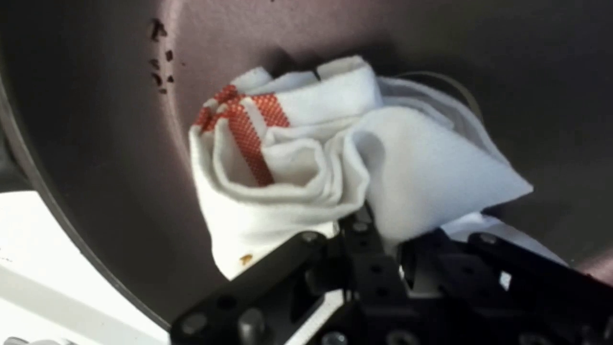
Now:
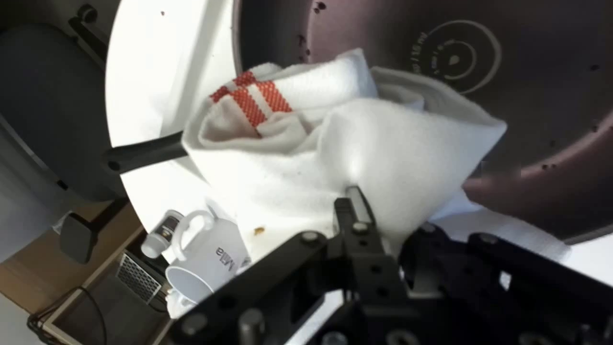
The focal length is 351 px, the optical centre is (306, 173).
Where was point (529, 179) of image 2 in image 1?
hidden
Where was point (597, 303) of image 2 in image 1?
on the gripper
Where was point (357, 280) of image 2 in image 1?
on the gripper
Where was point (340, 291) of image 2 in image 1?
moved
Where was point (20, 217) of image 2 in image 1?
out of view
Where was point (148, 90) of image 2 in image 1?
out of view
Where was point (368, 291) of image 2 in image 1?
on the gripper
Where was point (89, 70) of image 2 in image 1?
out of view
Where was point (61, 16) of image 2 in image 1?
out of view
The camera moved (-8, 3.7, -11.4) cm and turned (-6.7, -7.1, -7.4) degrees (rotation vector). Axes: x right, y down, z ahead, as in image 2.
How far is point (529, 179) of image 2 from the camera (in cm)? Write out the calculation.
Same point in image 1: hidden, so can't triangulate
Depth by eye: about 29.9 cm
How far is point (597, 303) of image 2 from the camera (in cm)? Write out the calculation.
Same point in image 1: it moves with the camera, so can't triangulate
Depth by eye: about 9.4 cm
